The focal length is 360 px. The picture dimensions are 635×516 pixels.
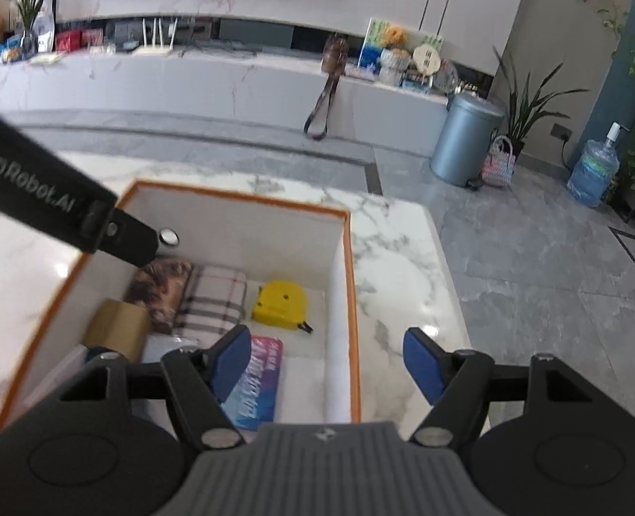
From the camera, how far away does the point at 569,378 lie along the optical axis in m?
0.07

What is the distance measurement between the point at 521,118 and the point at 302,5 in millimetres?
1247

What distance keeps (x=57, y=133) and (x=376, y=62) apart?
1591mm

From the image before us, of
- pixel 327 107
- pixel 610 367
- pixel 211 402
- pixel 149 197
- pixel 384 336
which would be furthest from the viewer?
pixel 327 107

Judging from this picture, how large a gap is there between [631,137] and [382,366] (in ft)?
8.18

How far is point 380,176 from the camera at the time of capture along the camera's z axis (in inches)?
57.62

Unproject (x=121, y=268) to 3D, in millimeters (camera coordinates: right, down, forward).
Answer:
(-184, 11, 305)

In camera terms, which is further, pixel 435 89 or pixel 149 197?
pixel 435 89

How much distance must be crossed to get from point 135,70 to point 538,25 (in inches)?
82.03

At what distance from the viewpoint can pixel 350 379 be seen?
21.8cm

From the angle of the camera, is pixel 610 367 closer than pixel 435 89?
Yes

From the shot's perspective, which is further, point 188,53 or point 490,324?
point 188,53

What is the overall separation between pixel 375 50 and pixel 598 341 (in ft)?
5.25

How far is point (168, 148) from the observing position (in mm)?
1344

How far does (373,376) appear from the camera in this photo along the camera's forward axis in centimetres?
33.6

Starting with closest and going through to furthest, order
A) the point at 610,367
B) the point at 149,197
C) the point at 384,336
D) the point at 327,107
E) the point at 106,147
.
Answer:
the point at 149,197, the point at 384,336, the point at 610,367, the point at 106,147, the point at 327,107

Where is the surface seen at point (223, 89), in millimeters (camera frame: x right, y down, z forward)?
(-435, -769, 1499)

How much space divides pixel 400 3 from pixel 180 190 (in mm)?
1672

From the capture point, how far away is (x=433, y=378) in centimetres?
10.1

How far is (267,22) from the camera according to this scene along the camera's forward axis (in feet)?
5.02

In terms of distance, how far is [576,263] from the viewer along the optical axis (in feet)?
4.26

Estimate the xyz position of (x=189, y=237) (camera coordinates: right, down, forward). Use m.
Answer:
(-0.129, -0.020, 0.351)

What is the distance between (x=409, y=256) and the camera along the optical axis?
478mm
